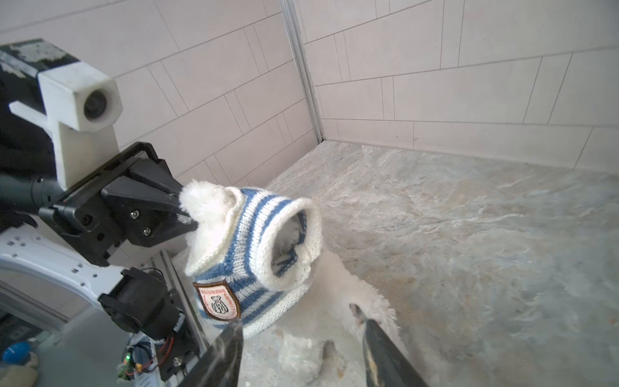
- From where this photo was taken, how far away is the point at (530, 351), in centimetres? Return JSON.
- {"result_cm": 27}
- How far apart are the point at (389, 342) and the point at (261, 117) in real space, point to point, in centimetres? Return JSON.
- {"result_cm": 82}
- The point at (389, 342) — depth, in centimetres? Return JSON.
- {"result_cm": 8}
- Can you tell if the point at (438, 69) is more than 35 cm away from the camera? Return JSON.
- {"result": true}
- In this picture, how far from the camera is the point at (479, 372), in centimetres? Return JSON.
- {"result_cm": 27}
